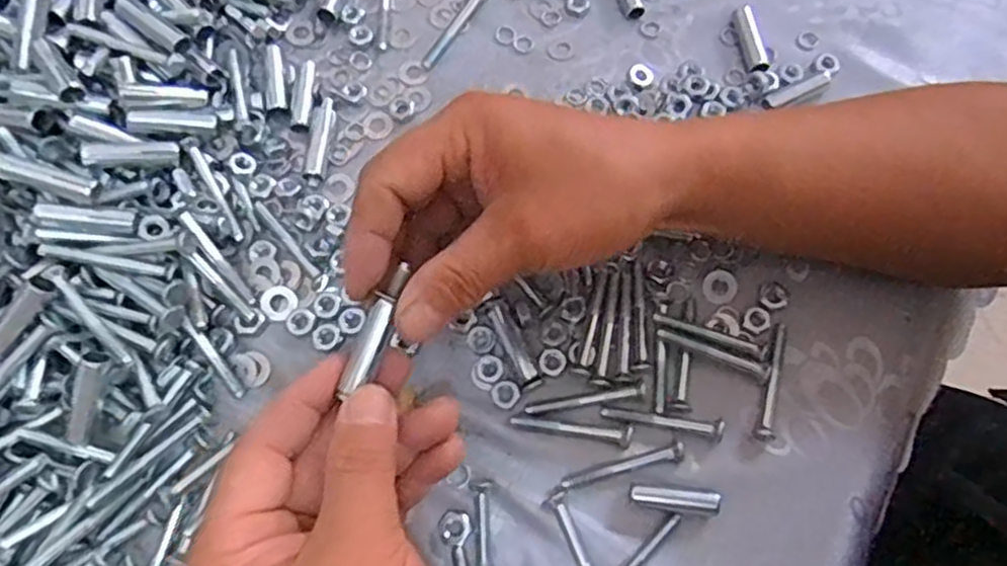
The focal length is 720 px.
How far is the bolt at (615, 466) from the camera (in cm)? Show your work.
Edges: (560, 485), (684, 449)
Actual size ≈ 5.8 cm
Apparent size = sqrt((684 - 560)^2 + (485 - 449)^2) = 129 px
Distance = focal length * actual size / apparent size = 720 * 5.8 / 129 = 32.4 cm
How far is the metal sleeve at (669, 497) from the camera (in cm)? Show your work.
Edges: (628, 495), (720, 504)
Actual size ≈ 4.1 cm
Apparent size = sqrt((720 - 628)^2 + (504 - 495)^2) = 92 px
Distance = focal length * actual size / apparent size = 720 * 4.1 / 92 = 32.1 cm
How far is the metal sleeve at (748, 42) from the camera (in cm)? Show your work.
Edges: (740, 7), (759, 71)
Actual size ≈ 3.8 cm
Apparent size = sqrt((759 - 740)^2 + (71 - 7)^2) = 67 px
Distance = focal length * actual size / apparent size = 720 * 3.8 / 67 = 40.8 cm
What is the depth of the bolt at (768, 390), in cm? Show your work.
Edges: (778, 323), (763, 440)
Actual size ≈ 5.5 cm
Apparent size = sqrt((778 - 763)^2 + (440 - 323)^2) = 118 px
Distance = focal length * actual size / apparent size = 720 * 5.5 / 118 = 33.6 cm
